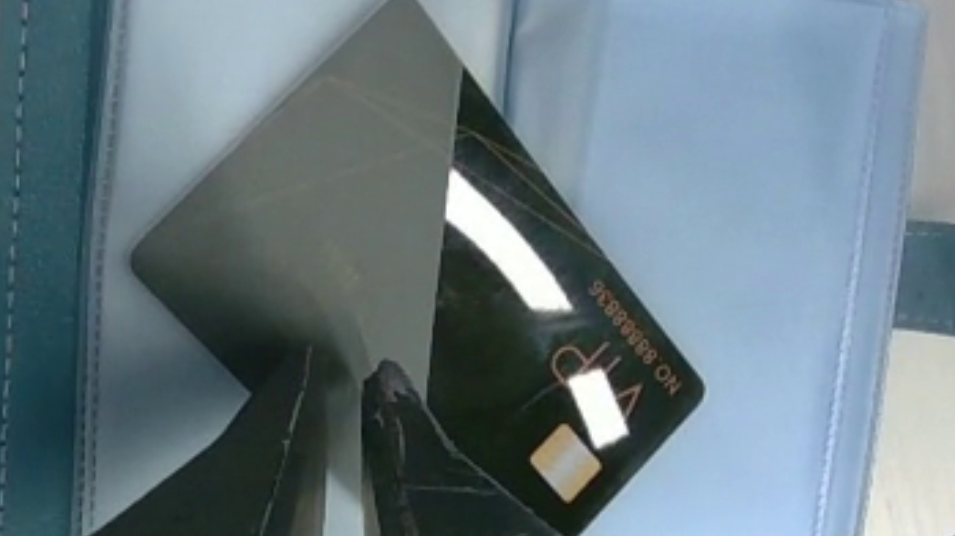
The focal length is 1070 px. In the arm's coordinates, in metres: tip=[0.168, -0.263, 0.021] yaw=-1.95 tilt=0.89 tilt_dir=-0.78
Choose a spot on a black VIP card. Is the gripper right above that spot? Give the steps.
Black VIP card: pixel (378, 222)
Spot straight below the gripper: (322, 382)
Error right in the picture ≈ 0.008 m
Error up in the picture ≈ 0.024 m
Picture right, in the arm's axes = (cos(yaw), sin(yaw)) = (cos(-1.95), sin(-1.95)) = (-0.370, -0.929)
Picture up, in the arm's axes = (-sin(yaw), cos(yaw)) = (0.929, -0.370)
Move = error right × picture right + error up × picture up = 0.008 × (-0.370, -0.929) + 0.024 × (0.929, -0.370) = (0.019, -0.016) m
Target = tip + move = (0.168, -0.263) + (0.019, -0.016) = (0.187, -0.279) m
Length of the move = √(0.019² + (-0.016)²) = 0.025 m
Lined up (within 0.02 m)? 0.025 ≥ 0.02, so no
